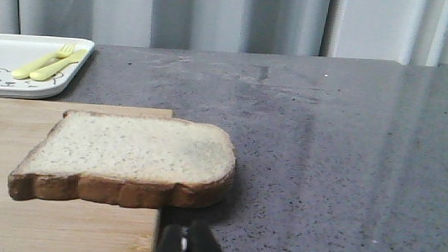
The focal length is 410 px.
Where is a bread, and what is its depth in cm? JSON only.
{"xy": [153, 163], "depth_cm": 27.0}
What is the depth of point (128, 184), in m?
0.246
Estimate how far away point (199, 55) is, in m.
0.681
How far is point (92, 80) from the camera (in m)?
0.530
